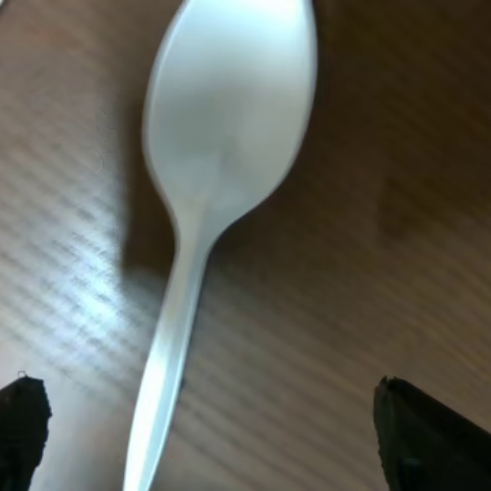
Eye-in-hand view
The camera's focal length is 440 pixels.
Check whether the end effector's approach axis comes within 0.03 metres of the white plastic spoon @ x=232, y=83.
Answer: No
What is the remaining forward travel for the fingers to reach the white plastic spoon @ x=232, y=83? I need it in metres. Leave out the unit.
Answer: 0.045
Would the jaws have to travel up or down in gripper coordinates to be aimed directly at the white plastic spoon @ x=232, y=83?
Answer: up
